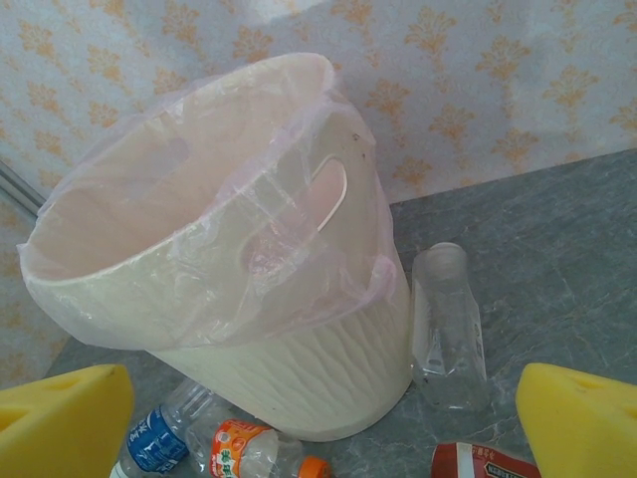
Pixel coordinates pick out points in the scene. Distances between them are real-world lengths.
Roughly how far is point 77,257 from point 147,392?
321 millimetres

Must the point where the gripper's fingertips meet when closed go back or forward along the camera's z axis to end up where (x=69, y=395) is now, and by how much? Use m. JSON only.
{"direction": "back", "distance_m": 0.020}

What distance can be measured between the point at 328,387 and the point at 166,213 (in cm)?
24.2

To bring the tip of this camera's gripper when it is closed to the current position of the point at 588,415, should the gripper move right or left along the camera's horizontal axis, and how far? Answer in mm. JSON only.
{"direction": "right", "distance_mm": 48}

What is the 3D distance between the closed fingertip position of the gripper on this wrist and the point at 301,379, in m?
0.218

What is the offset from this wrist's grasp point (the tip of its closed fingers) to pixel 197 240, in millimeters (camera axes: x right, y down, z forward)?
(-62, -33, 100)

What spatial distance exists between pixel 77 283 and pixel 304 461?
26.2 cm

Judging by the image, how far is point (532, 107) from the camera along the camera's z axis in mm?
496

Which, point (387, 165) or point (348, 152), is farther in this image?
point (387, 165)

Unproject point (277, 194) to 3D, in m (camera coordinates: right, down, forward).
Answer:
(-0.023, -0.021, 0.202)

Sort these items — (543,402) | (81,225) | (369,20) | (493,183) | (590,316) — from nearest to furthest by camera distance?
1. (543,402)
2. (81,225)
3. (590,316)
4. (369,20)
5. (493,183)

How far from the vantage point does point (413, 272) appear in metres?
0.399

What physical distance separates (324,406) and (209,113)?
12.08 inches

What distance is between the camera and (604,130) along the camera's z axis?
50.0cm

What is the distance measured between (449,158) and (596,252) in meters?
0.228

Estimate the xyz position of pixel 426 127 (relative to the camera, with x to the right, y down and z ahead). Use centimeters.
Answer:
(14.5, -15.0, 54.1)

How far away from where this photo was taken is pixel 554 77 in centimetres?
46.8

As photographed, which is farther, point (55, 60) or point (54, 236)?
point (55, 60)

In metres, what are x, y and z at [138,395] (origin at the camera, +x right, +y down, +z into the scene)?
(-0.264, 0.230, 0.554)

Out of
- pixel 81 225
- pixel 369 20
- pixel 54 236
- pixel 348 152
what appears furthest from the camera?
pixel 369 20

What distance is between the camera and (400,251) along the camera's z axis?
53.7cm

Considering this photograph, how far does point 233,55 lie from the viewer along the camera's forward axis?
0.512m

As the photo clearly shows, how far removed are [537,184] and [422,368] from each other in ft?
1.091

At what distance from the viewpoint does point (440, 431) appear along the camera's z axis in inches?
14.07

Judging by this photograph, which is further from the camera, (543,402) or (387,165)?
(387,165)

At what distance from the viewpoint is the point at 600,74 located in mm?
457

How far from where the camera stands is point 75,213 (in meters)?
0.332
